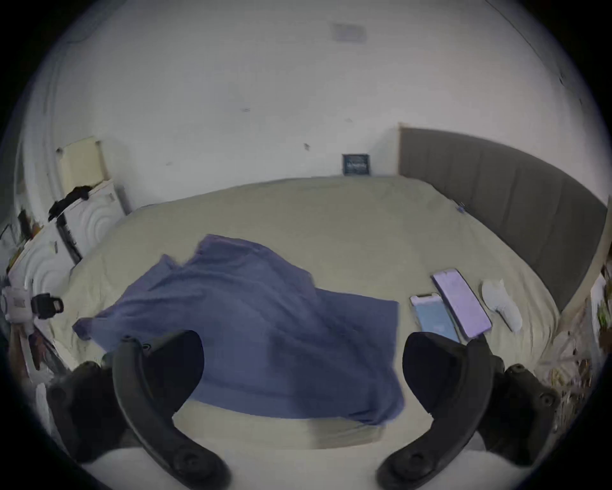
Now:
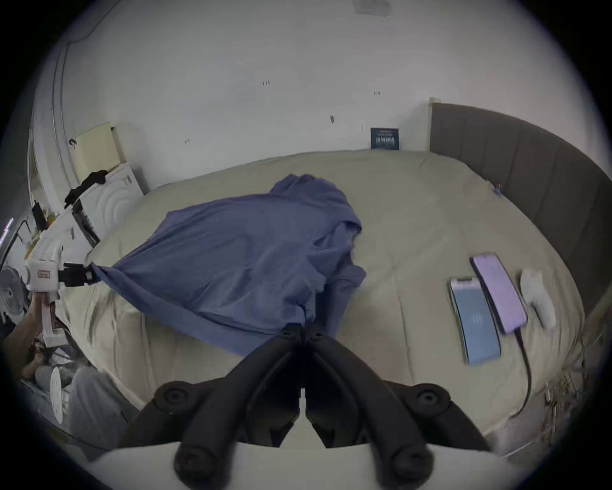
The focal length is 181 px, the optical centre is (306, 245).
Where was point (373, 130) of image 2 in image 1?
[344, 156]
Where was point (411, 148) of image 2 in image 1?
[380, 173]
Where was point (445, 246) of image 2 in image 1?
[406, 266]
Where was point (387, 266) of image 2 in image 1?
[352, 288]
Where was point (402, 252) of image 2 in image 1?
[366, 275]
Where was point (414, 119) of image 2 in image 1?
[383, 144]
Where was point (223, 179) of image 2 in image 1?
[203, 204]
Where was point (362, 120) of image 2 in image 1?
[335, 147]
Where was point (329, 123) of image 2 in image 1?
[303, 151]
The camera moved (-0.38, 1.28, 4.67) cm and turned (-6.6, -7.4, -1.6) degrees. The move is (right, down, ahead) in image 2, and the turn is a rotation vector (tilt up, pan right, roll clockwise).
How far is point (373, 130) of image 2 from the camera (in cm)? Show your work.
Match in image 1: (344, 156)
Lens distortion: too large to triangulate
Depth by eye ≈ 87.5 cm
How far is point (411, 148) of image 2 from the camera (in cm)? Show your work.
Match in image 1: (380, 173)
Lens distortion: too large to triangulate
Depth by eye ≈ 90.5 cm
